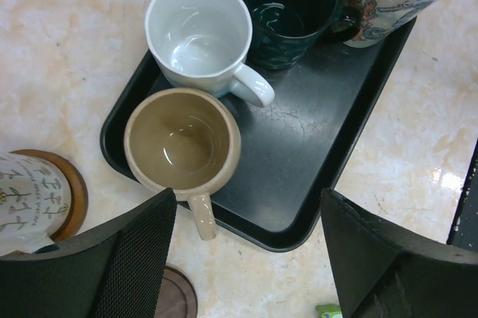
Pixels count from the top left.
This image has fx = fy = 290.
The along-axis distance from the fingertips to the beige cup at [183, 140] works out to 13.3 centimeters.
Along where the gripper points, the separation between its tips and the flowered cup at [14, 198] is 2.8 centimeters.
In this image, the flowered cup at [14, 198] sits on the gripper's left.
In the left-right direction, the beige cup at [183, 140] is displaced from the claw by 6.9 centimeters to the left.
